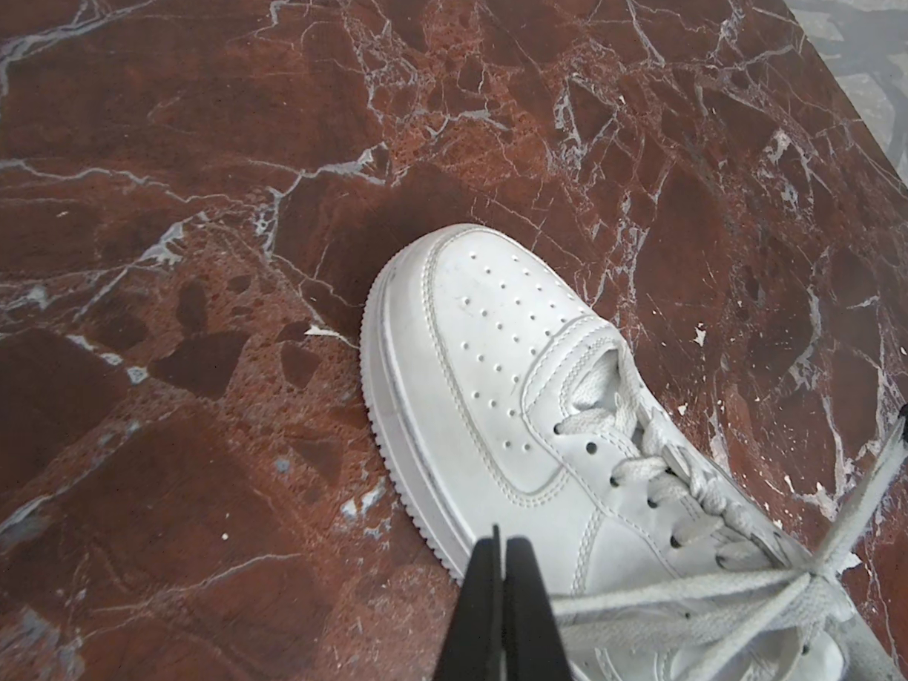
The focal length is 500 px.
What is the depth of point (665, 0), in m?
0.43
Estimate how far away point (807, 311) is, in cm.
38.0
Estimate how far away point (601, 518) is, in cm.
17.2
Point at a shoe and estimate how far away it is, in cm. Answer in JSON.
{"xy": [711, 625], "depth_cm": 14.5}
